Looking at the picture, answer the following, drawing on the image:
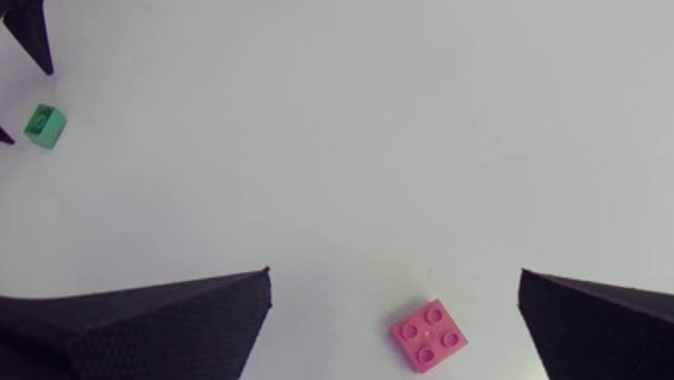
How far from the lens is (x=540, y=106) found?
0.933ft

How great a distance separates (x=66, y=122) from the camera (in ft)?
1.027

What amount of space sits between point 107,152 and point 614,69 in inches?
17.97

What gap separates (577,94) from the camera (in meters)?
0.288

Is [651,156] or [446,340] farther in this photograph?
[651,156]

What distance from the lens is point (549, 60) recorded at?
30.5 centimetres

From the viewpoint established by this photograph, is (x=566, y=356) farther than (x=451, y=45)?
No

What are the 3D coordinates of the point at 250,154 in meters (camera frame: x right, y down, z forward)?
(-0.062, -0.025, 0.283)

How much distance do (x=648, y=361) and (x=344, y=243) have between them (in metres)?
0.210

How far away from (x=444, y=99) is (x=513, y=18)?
13.2cm

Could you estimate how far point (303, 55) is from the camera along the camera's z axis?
0.320 m

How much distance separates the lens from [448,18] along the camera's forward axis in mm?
331

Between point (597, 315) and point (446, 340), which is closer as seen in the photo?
point (597, 315)

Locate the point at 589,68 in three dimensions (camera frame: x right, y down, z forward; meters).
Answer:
(0.226, -0.112, 0.300)

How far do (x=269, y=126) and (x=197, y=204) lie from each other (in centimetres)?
7.7

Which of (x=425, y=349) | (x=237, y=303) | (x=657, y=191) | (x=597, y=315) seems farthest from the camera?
(x=657, y=191)

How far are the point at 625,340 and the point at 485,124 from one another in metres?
0.247

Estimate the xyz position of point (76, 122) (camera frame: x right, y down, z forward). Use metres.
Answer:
(-0.243, -0.058, 0.312)

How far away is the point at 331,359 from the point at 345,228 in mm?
82

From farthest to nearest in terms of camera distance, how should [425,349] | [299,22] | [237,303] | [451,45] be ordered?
[299,22] > [451,45] > [425,349] > [237,303]

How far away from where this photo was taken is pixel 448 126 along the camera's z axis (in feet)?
0.924

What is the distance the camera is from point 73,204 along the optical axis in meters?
0.277

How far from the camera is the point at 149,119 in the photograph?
0.304 metres
